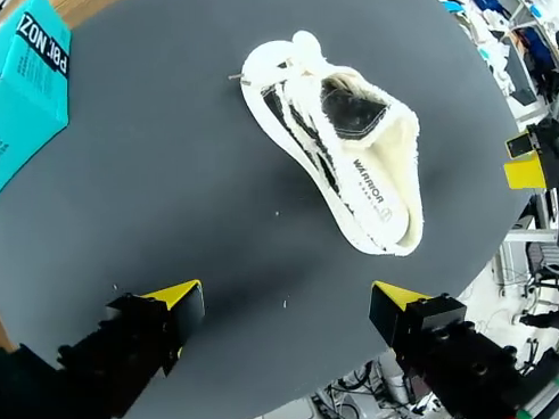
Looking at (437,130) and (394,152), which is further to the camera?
(437,130)

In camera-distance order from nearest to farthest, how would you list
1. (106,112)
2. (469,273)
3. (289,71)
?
(289,71), (106,112), (469,273)

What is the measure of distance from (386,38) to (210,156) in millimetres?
325

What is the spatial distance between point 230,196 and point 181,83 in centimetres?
15.0

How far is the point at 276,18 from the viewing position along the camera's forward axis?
260mm

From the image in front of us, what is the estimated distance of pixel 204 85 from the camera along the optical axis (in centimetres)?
24.2

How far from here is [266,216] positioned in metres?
0.242

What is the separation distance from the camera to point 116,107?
228mm

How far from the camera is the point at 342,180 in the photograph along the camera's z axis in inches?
6.12

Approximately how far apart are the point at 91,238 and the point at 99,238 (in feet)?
0.044

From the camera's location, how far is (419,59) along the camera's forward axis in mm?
287

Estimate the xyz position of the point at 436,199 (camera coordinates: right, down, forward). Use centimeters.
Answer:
(20.8, -1.1, 27.1)

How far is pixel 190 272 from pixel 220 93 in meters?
0.197

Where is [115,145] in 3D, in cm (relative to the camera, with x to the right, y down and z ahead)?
(-19.2, -7.2, 22.6)

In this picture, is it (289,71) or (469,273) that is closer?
(289,71)

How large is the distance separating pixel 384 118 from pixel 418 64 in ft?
0.889

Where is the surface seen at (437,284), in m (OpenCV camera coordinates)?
(0.214, 0.104, 0.265)

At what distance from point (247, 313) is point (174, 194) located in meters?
0.145

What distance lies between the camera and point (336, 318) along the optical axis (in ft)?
0.804

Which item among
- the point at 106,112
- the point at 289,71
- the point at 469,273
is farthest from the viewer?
the point at 469,273

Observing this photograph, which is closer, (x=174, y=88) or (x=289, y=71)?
(x=289, y=71)

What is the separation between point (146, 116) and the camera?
232 millimetres

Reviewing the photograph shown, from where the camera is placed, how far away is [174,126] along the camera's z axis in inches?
9.28
